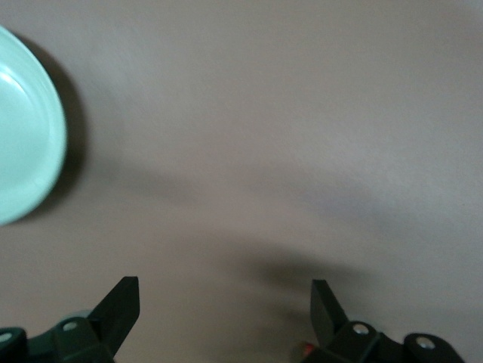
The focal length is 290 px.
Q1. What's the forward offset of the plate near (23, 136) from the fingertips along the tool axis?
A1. About 0.134 m along the axis.

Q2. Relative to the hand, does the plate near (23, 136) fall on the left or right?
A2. The plate near (23, 136)? left.

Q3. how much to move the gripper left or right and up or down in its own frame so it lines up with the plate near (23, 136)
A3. Shift 0.210 m to the left and 0.099 m up.

